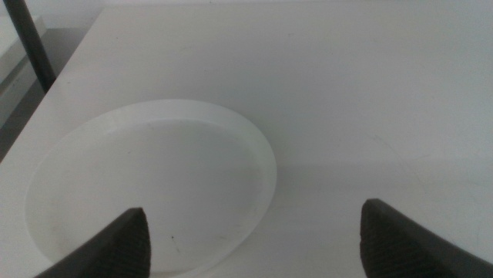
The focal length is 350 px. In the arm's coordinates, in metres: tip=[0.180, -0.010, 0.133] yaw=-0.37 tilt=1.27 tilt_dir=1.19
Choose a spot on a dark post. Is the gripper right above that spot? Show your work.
Dark post: pixel (40, 66)
Spot straight below the gripper: below the picture
Gap right in the picture ≈ -0.231 m
Gap up in the picture ≈ 0.292 m
Picture right, in the arm's axes = (cos(yaw), sin(yaw)) = (cos(-0.37), sin(-0.37)) = (0.932, -0.362)
Picture up, in the arm's axes = (-sin(yaw), cos(yaw)) = (0.362, 0.932)
Move = gap right × picture right + gap up × picture up = -0.231 × (0.932, -0.362) + 0.292 × (0.362, 0.932) = (-0.110, 0.356) m
Goal = tip + move = (0.180, -0.010) + (-0.110, 0.356) = (0.070, 0.346) m
Length of the move = √((-0.110)² + 0.356²) = 0.373 m
Lined up (within 0.02 m)? 0.373 ≥ 0.02, so no
